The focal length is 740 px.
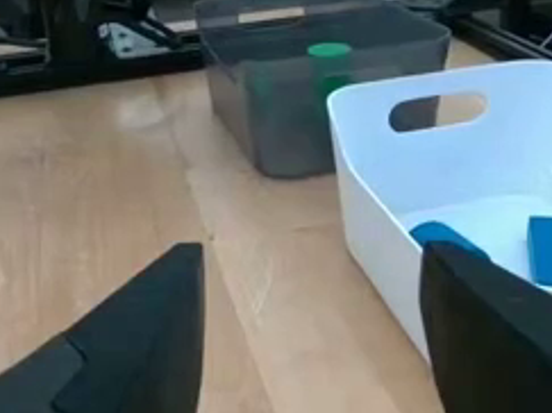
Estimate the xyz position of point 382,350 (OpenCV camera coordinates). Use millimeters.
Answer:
(45, 62, 326)

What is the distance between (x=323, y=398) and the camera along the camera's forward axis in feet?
0.993

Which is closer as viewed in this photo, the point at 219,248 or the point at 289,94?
the point at 219,248

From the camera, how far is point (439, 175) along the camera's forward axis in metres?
0.409

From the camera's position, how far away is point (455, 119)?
1.361 ft

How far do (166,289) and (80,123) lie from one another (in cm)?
50.7

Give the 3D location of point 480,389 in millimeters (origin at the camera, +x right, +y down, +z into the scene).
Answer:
(24, 21, 88)

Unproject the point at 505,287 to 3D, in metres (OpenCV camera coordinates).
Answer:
(0.027, 0.009, 0.089)

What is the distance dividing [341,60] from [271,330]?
17.4cm

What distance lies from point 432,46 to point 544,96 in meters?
0.079

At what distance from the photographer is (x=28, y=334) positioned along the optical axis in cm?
34.3

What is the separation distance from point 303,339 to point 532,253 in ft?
0.388

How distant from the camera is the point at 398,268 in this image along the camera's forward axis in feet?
1.053

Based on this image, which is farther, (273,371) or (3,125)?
(3,125)

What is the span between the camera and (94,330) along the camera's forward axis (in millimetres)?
75

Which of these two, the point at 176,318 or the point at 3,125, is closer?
the point at 176,318

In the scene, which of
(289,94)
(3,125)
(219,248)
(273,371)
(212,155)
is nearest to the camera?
(273,371)

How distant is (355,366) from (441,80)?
161 mm

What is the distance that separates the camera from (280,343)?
0.332 meters

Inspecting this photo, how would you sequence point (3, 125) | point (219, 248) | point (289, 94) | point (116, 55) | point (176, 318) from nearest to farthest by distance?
1. point (176, 318)
2. point (219, 248)
3. point (289, 94)
4. point (3, 125)
5. point (116, 55)

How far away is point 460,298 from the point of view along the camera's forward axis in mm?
92

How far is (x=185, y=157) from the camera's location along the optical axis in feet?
1.652

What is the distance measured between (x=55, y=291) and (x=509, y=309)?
32.2cm
